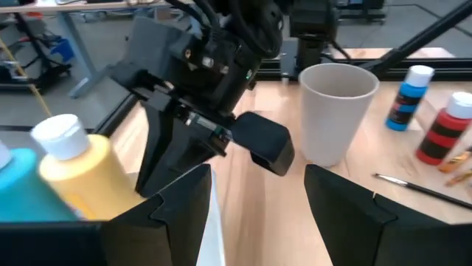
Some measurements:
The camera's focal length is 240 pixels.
Input: For a two-finger grasp, how wide is the blue bottle located at (414, 88) in cm? Answer in JSON.
Output: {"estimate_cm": 3}
Input: Guess the length of the blue bottle located at (414, 88). Report lengths in cm. Answer in JSON.
Output: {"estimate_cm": 10}
Input: Tell me the distance from the viewpoint to the white cap located at (60, 134). Report lengths in cm. Answer in JSON.
Output: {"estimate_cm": 16}
